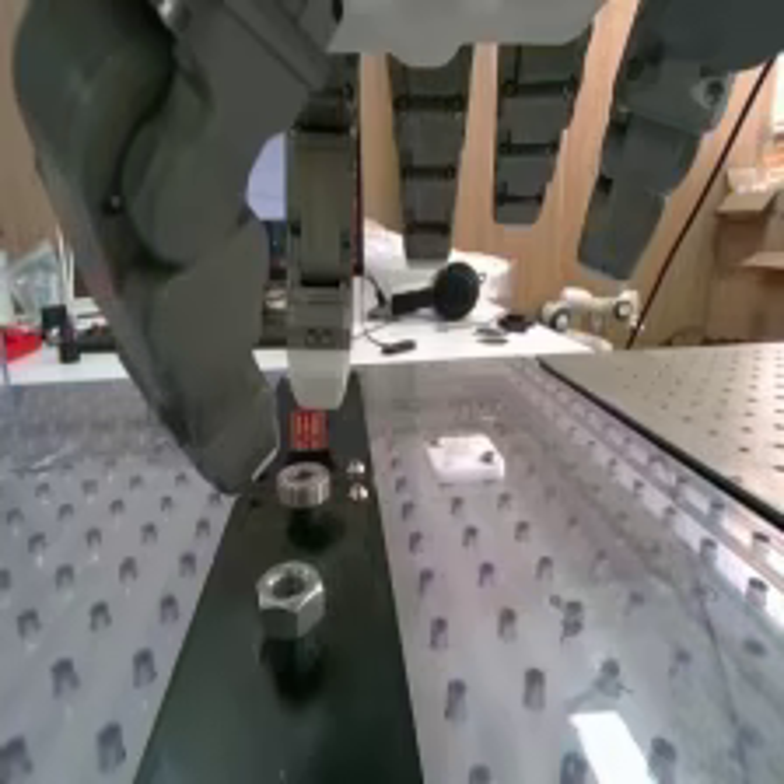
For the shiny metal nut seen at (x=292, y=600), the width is 1.8 cm.
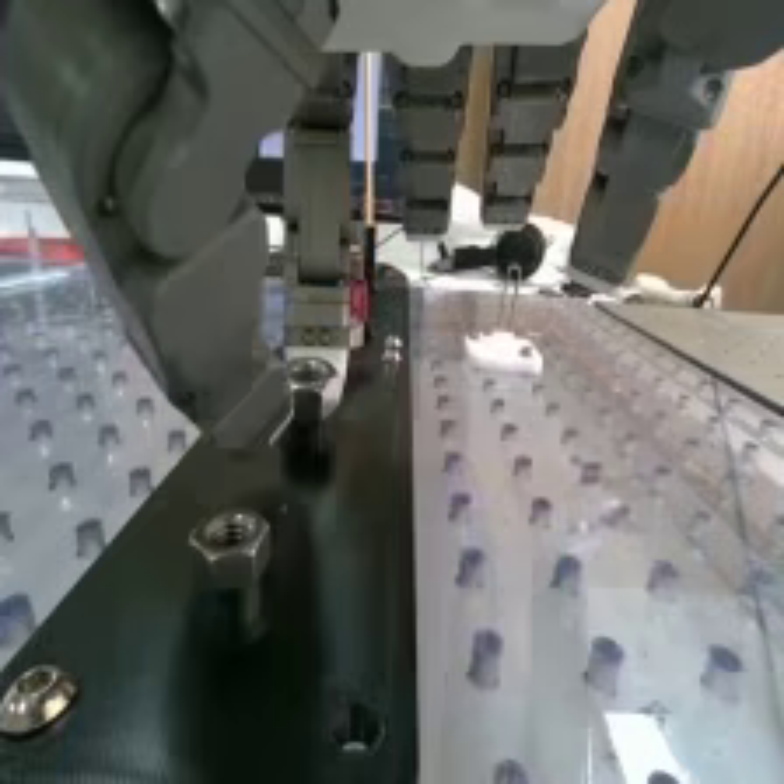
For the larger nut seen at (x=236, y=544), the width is 1.3 cm.
